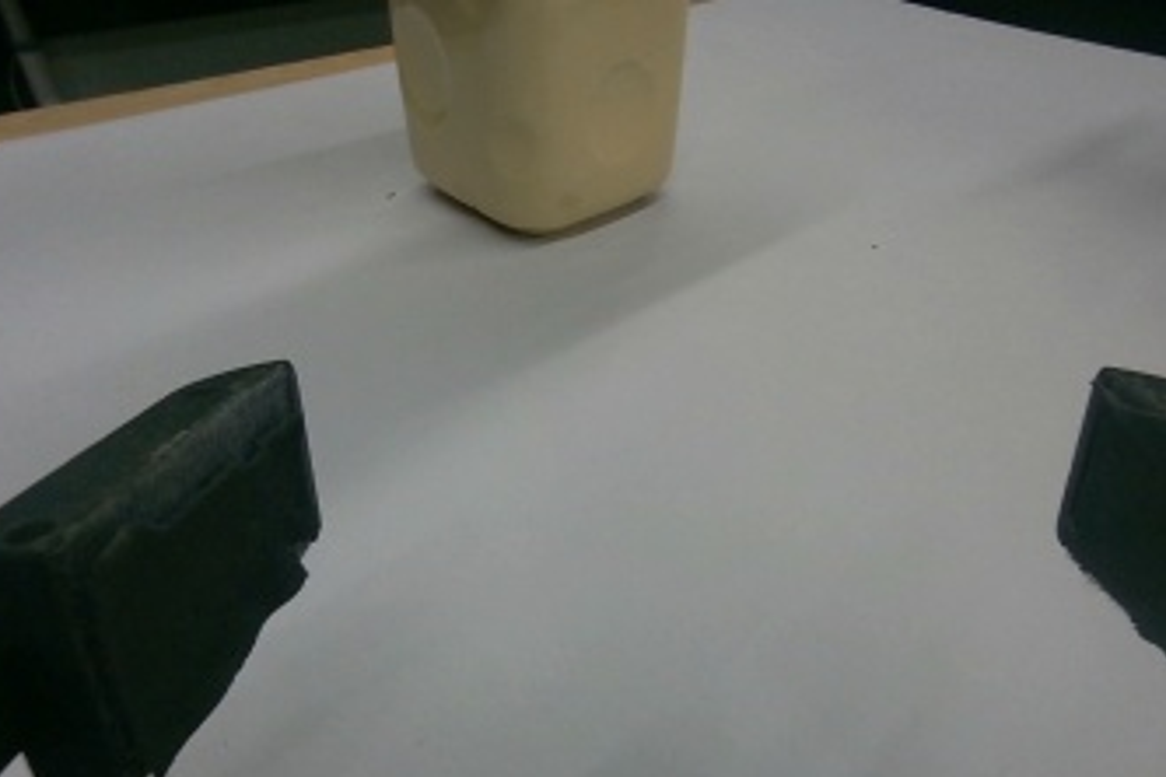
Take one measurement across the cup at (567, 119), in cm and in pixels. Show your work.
Actual span ≈ 9.7 cm
Opposite edges: (407, 119), (677, 119)
Apparent span = 677 - 407 = 270 px
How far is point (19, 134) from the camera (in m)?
0.354
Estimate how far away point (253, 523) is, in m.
0.075
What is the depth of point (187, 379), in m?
0.204
